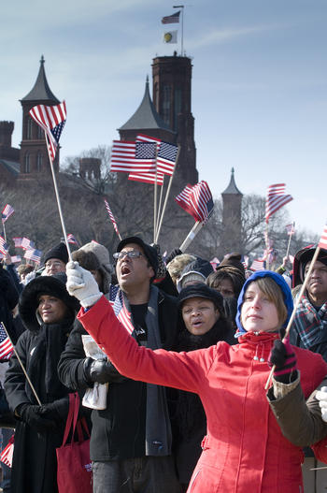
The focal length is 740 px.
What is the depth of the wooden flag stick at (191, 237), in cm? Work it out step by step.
Endpoints: (202, 221), (182, 252)
Actual size ~ 37.1 cm
Apparent size = sqrt((202 - 182)**2 + (252 - 221)**2) = 37 px
Distance from the camera = focal length * actual size / apparent size = 740 * 37.1 / 37 = 742.0 cm
